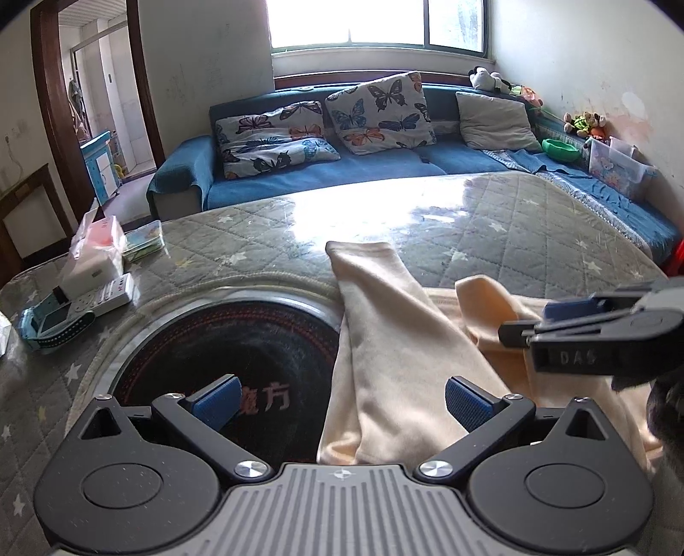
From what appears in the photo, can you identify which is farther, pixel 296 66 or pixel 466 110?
pixel 296 66

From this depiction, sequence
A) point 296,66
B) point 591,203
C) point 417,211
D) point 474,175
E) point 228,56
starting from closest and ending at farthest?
point 417,211
point 474,175
point 591,203
point 228,56
point 296,66

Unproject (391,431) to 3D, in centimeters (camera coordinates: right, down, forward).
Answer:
(2.8, 7.8, 17.7)

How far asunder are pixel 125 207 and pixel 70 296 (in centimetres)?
271.6

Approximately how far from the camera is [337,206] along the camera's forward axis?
43.4 centimetres

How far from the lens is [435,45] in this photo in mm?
2096

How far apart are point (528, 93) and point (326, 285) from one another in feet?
8.88

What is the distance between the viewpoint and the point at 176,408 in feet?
0.27

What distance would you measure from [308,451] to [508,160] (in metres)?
1.92

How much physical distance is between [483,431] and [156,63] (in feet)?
7.24

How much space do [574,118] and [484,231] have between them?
7.681 feet

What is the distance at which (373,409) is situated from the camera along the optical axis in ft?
0.64

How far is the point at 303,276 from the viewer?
32.4cm

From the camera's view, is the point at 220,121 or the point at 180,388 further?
the point at 220,121

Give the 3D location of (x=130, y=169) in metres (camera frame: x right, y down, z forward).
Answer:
(-2.707, -1.669, 3.103)

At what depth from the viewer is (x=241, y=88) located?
1534 millimetres

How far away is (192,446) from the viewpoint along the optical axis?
67 mm

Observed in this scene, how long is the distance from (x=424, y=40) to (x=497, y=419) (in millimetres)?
3162

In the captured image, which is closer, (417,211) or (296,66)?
(417,211)

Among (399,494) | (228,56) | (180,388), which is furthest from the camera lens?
(228,56)

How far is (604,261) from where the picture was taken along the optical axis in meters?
0.32

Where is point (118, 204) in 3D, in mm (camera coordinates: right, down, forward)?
(-2161, -924, 2372)

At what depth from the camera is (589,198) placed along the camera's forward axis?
1.18 metres
